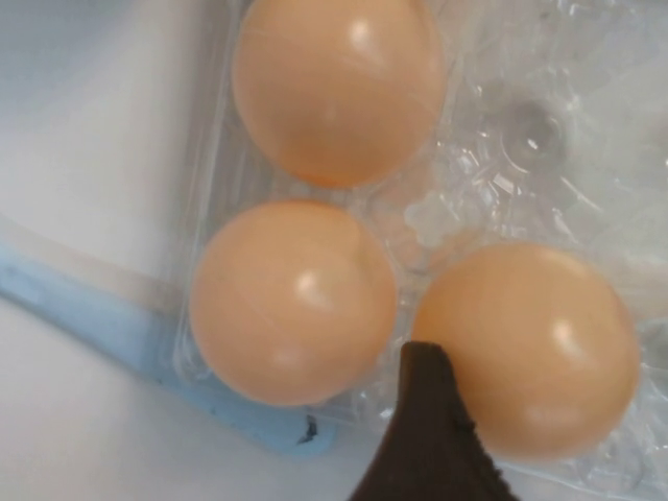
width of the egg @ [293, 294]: 4.4 centimetres
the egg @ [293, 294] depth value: 12.6 centimetres
